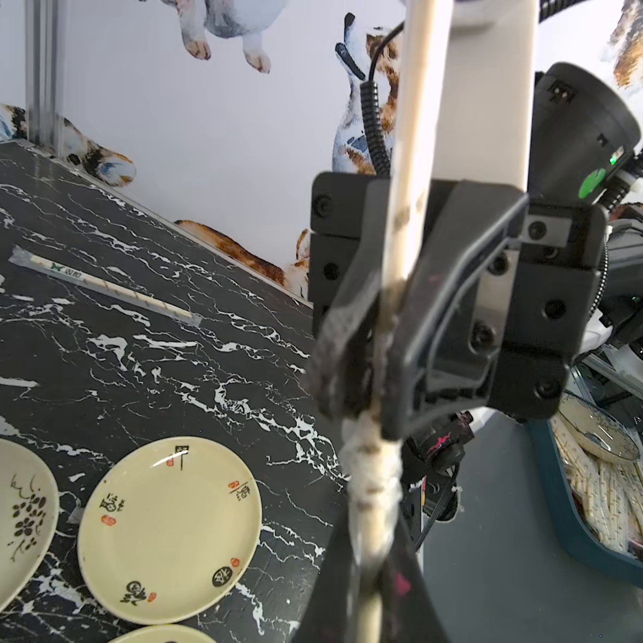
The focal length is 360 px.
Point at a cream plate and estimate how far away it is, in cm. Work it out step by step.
Location: (171, 521)
Endpoints: (110, 470), (229, 590)
Size in the image = √((229 − 110)² + (590 − 470)²) = 169 px
True size ≈ 14.8 cm
Depth = focal length × true size ÷ size in the image = 360 × 14.8 ÷ 169 = 31.5 cm
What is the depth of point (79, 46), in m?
0.582
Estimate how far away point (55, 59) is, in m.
0.589
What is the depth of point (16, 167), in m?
0.552
